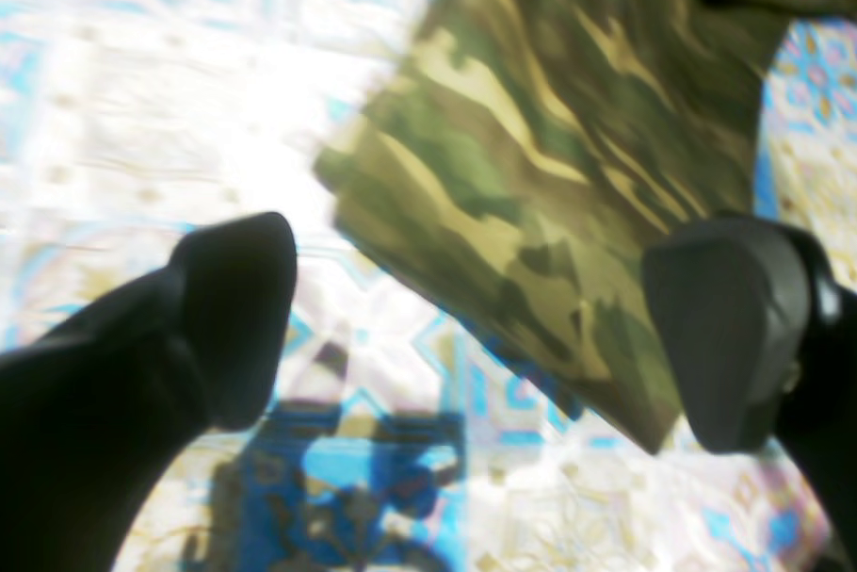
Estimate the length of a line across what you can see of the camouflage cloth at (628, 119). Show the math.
Physical size ≈ 20.5 cm
Endpoints: (425, 17), (751, 181)
Size in the image = √((751 - 425)² + (181 - 17)²) = 365 px
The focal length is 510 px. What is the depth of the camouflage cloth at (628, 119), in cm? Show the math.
Distance = focal length · physical size / size in the image = 510 · 20.5 / 365 = 28.6 cm
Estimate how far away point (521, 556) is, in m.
0.213
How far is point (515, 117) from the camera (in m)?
0.260
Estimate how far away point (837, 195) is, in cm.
31.1
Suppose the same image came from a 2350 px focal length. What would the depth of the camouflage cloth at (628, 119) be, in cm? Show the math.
Distance = focal length · physical size / size in the image = 2350 · 20.5 / 365 = 132.0 cm
